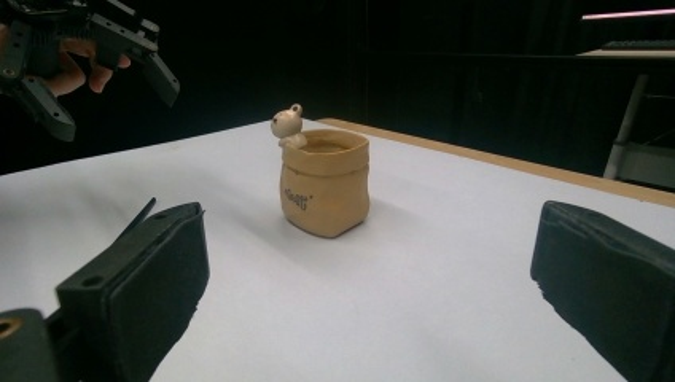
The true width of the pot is 76 mm.
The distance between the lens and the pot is 281 mm.
